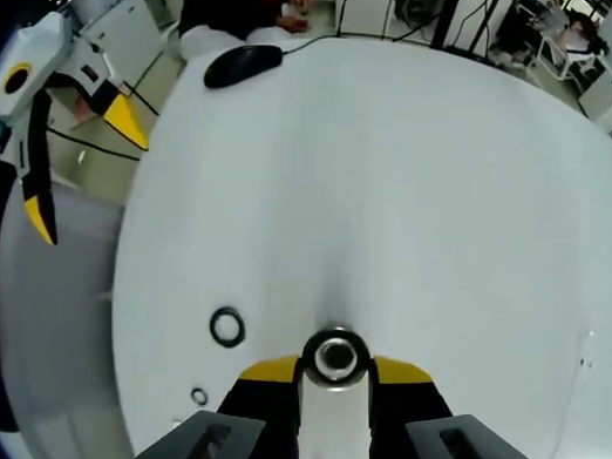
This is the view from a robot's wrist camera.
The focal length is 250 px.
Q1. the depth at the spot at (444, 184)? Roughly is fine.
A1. 21 centimetres

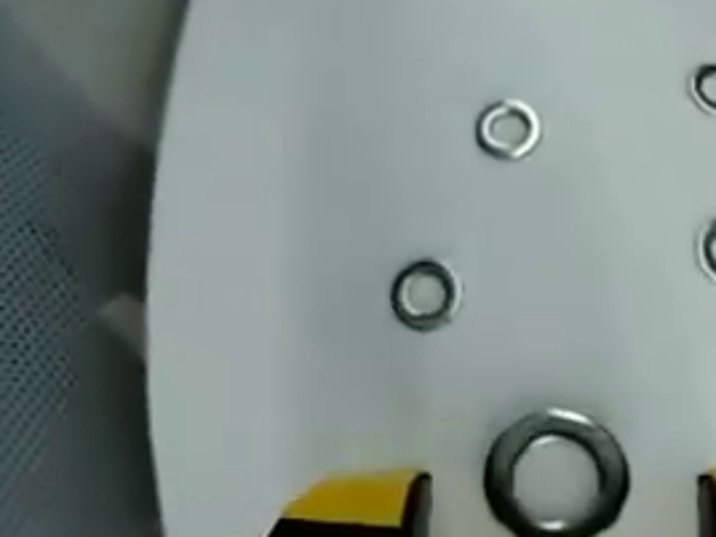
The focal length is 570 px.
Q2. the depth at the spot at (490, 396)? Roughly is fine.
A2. 13 centimetres

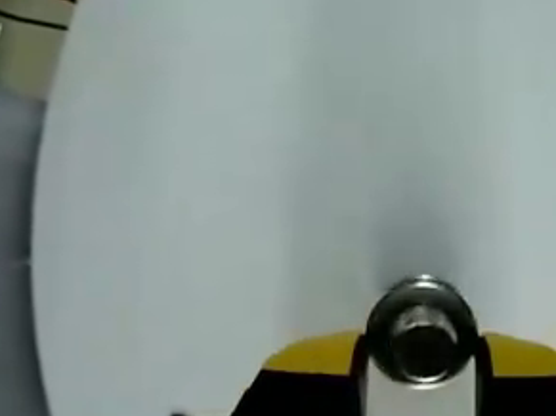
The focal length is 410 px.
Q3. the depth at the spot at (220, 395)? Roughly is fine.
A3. 19 centimetres

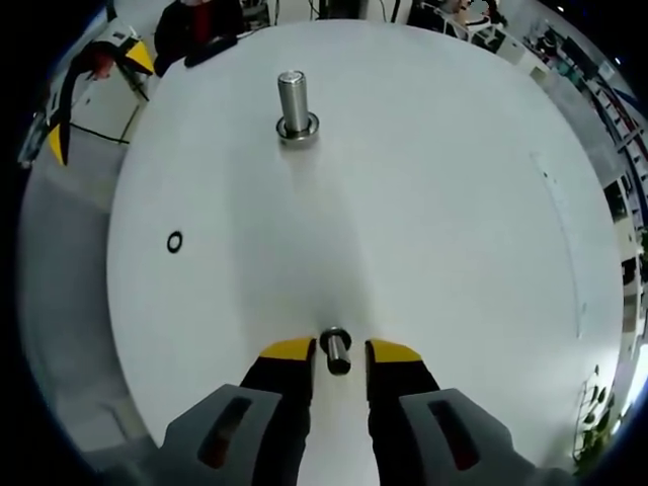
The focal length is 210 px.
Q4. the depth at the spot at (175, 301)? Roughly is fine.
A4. 13 centimetres

